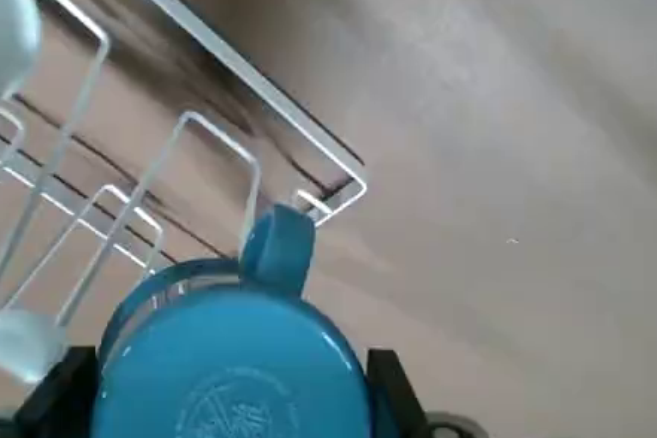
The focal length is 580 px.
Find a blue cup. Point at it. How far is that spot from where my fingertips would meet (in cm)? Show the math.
Where the fingertips would meet: pixel (234, 367), depth ≈ 15.6 cm
Blue cup: pixel (230, 413), depth ≈ 13.2 cm
Ahead = object depth - fingertip depth = 13.2 - 15.6 = -2.4 cm
Right of the fingertips ≈ 0.0 cm
Down from the fingertips ≈ 0.3 cm
Distance = sqrt(ahead^2 + right^2 + down^2) = sqrt((-2.4)^2 + 0.0^2 + 0.3^2) = 2.4 cm
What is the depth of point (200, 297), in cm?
13.3
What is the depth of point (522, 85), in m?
0.252
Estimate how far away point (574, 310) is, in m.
0.331
